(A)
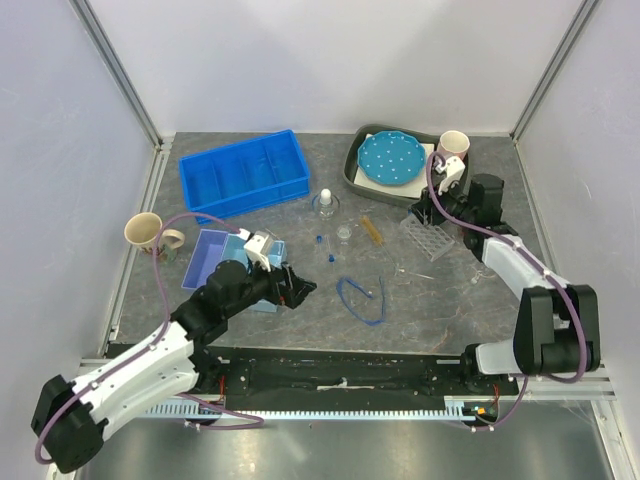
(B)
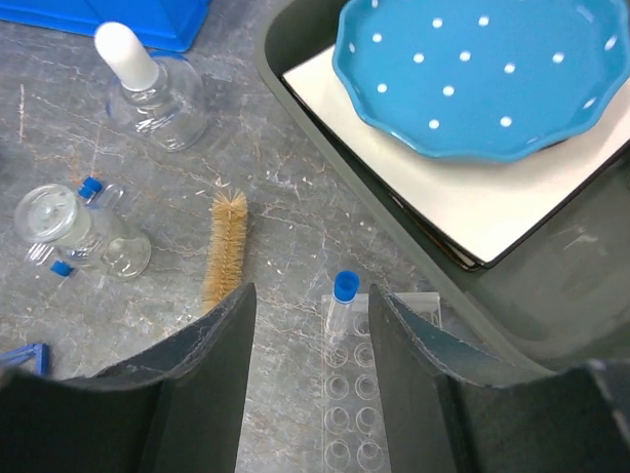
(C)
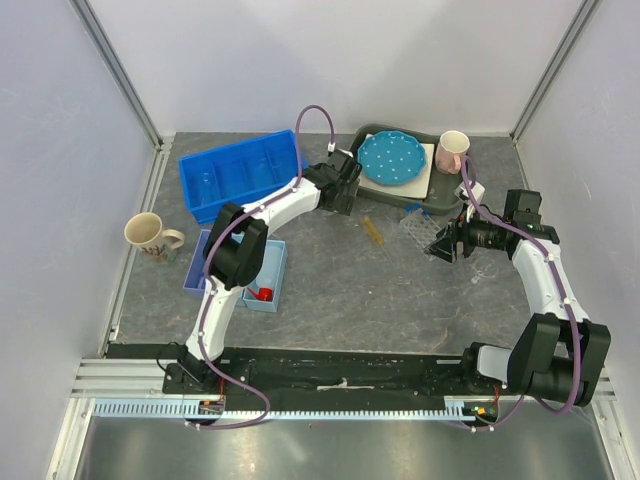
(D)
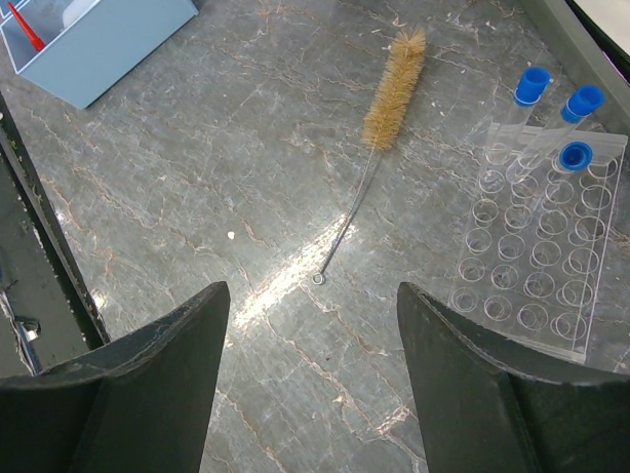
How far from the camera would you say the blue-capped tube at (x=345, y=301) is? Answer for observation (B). about 21 centimetres
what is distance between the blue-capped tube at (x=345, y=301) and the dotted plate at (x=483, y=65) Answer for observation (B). about 20 centimetres
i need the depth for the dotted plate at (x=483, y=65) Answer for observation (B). about 29 centimetres
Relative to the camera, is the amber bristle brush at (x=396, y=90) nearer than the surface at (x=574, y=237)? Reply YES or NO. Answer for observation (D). NO
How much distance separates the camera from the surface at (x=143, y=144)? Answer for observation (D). about 40 centimetres
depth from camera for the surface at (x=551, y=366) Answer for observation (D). about 7 centimetres
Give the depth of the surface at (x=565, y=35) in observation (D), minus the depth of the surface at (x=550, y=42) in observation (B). -5 centimetres
